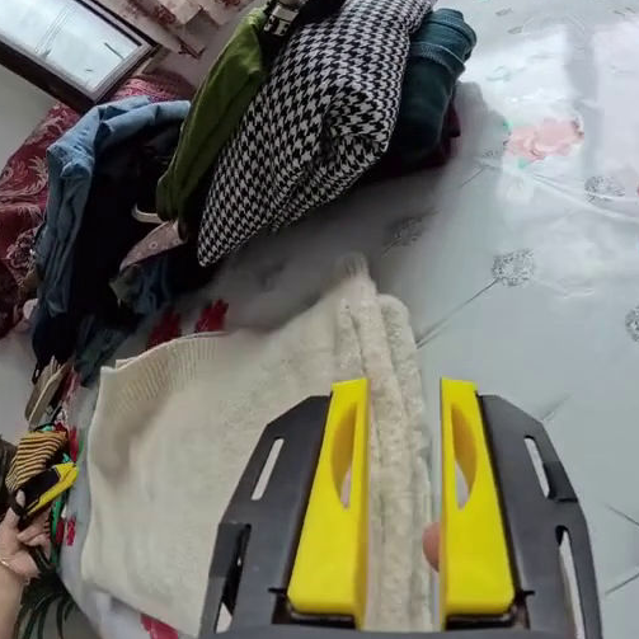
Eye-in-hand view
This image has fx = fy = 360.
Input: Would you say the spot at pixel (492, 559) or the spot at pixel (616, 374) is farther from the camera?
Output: The spot at pixel (616, 374).
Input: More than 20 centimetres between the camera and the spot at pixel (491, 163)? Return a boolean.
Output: True
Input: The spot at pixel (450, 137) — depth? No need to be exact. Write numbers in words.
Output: Thirty-seven centimetres.
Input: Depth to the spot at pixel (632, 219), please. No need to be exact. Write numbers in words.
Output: Twenty-two centimetres.
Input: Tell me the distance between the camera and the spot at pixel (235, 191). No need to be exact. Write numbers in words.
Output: Thirty-seven centimetres.
